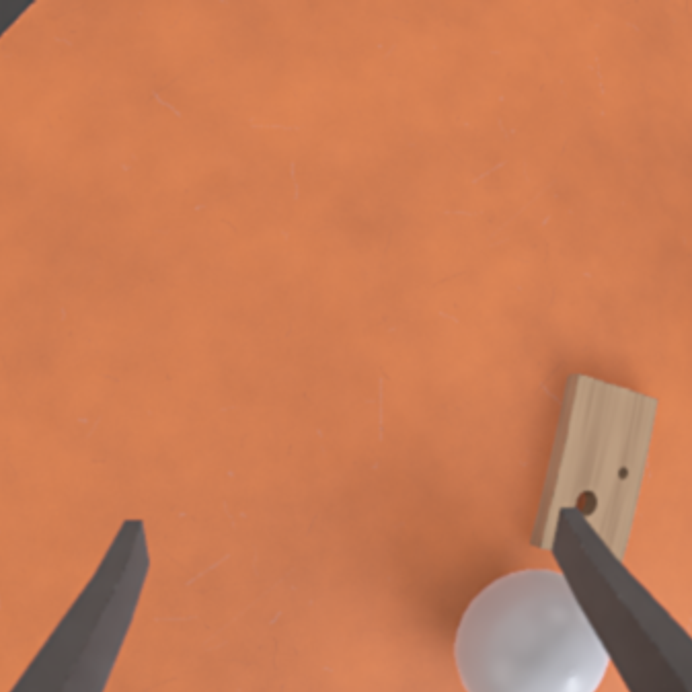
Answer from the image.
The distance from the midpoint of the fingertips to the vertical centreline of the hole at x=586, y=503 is 11.1 cm.
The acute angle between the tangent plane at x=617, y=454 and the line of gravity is 90 deg.
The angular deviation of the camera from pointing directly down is 13 deg.
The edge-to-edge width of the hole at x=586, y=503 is 1.1 cm.
